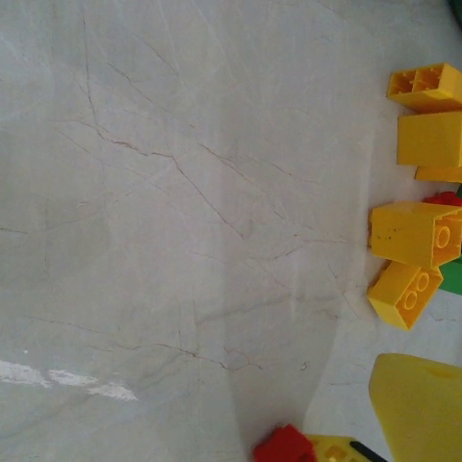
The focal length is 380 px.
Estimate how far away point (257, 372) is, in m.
0.225
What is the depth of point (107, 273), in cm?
16.8
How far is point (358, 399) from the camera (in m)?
0.281
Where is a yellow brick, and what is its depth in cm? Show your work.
Position in the image: (412, 233)
Endpoints: (413, 265), (418, 202)
Apparent size = √((418 − 413)² + (265 − 202)²) = 63 px
True size ≈ 4.0 cm
Distance from the camera = focal length × true size ÷ apparent size = 380 × 4.0 ÷ 63 = 24.1 cm
